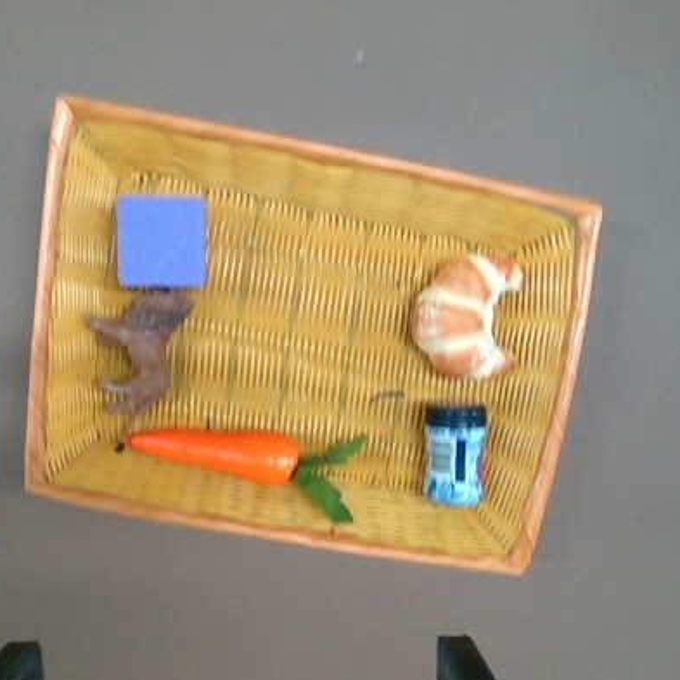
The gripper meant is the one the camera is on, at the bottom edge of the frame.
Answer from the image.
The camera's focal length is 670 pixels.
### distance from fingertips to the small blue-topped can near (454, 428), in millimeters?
382 mm

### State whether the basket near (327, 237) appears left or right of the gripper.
right

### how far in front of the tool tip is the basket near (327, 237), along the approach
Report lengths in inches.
15.1 in

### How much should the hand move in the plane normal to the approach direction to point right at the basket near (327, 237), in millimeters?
right: 46 mm, up: 148 mm

